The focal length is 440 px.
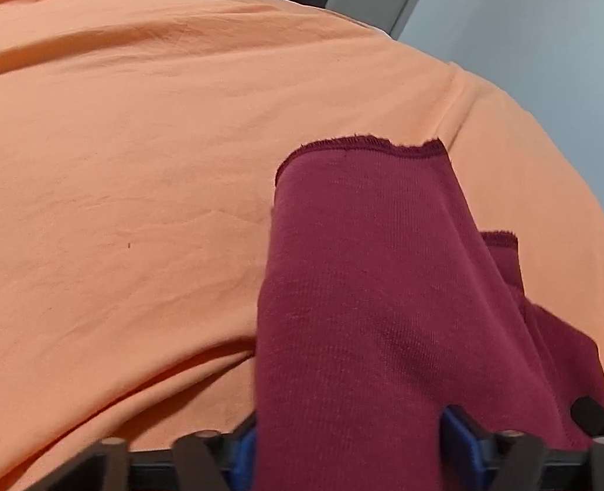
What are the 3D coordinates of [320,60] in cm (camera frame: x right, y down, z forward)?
(1.7, -23.1, 50.8)

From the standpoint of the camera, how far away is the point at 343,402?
117 mm

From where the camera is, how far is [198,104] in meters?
0.33

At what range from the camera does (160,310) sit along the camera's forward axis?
0.573ft

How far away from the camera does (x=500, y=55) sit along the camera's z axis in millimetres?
2023

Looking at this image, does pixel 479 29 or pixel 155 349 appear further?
pixel 479 29

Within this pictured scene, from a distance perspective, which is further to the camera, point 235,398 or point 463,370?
point 235,398

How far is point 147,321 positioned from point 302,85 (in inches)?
13.22

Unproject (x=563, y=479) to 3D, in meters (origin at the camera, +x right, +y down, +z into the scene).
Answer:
(0.058, 0.051, 0.074)

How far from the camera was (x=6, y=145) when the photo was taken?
226 millimetres

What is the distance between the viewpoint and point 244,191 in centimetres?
26.0

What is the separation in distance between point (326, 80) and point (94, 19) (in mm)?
273

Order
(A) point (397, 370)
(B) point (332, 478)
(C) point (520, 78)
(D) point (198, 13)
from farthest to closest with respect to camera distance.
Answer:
(C) point (520, 78) → (D) point (198, 13) → (A) point (397, 370) → (B) point (332, 478)

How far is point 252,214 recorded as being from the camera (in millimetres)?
248

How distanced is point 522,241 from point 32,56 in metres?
0.46

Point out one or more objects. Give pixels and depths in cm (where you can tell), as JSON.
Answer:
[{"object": "orange bedsheet", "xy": [91, 167], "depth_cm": 23.0}, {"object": "dark red garment", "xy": [385, 285]}]

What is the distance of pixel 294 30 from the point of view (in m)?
0.53

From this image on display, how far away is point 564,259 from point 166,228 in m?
0.33
